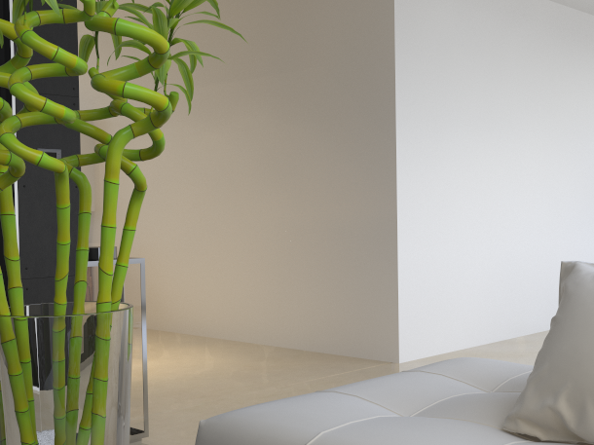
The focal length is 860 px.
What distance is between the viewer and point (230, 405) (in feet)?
15.9

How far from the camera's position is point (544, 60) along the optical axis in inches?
292

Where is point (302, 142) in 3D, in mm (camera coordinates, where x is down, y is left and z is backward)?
(-615, -44, -6679)

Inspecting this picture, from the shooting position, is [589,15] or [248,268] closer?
[248,268]

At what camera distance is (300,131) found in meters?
6.69

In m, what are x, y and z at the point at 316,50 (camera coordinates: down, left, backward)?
(-1.30, -0.15, -6.55)

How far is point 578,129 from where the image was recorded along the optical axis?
7861 mm

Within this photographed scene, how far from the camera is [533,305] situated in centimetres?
729

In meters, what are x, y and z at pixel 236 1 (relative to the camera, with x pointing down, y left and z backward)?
(-1.82, 0.50, -7.20)

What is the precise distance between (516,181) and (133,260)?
401 centimetres

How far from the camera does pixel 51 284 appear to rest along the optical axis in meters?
3.75

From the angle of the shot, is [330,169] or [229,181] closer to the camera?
[330,169]

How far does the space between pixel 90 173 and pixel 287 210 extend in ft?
9.29

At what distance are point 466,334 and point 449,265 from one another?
0.59 m

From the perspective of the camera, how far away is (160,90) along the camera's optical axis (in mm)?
7987

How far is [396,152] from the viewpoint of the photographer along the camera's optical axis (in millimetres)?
6014

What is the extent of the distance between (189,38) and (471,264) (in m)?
3.17

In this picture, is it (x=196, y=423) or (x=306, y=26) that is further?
(x=306, y=26)

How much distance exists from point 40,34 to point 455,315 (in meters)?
3.88

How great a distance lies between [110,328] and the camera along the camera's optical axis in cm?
123

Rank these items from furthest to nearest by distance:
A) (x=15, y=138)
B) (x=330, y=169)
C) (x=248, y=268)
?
(x=248, y=268)
(x=330, y=169)
(x=15, y=138)

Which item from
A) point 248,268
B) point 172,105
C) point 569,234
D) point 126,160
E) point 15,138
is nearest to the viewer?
point 15,138

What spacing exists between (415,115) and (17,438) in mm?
5204
